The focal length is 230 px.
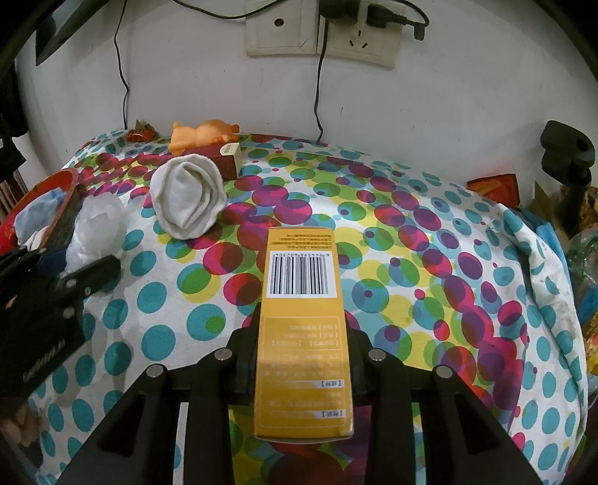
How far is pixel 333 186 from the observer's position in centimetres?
20.9

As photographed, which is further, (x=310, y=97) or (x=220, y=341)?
(x=310, y=97)

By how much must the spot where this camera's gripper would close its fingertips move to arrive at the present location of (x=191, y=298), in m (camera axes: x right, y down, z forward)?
(-0.069, -0.008, 0.003)

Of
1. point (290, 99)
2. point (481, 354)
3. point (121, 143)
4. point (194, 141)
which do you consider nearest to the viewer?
point (481, 354)

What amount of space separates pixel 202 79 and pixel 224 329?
0.312 metres

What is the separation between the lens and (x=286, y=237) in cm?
9.9

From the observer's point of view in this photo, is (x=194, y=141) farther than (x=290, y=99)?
No

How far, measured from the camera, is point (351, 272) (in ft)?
0.489

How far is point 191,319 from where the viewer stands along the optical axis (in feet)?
0.406

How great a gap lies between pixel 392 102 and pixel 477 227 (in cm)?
16.3

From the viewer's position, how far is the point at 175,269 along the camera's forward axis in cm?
14.5

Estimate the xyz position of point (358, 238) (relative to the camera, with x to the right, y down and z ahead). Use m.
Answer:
(0.045, -0.011, 0.168)

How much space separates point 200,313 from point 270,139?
23.3cm

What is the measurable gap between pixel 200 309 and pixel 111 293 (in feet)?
0.263

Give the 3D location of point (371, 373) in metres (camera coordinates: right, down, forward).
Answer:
(0.025, 0.041, 0.069)

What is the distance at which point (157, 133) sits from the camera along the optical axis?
31.0 centimetres

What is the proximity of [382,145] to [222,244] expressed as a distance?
21.7cm

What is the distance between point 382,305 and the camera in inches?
5.28

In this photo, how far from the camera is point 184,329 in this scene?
0.119 m

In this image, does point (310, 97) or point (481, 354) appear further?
point (310, 97)

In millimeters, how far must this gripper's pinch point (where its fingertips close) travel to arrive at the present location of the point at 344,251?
58

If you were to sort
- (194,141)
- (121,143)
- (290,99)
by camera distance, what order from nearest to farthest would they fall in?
1. (194,141)
2. (290,99)
3. (121,143)

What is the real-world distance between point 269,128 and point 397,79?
0.173 m

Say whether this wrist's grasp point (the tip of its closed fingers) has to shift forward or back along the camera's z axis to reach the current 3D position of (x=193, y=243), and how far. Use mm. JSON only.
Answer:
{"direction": "forward", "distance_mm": 31}

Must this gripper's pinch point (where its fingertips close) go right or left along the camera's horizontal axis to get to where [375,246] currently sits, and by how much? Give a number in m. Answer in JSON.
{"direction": "right", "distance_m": 0.056}

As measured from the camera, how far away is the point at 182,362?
10.7 centimetres

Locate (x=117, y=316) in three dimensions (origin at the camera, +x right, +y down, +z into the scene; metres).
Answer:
(-0.125, 0.044, 0.118)
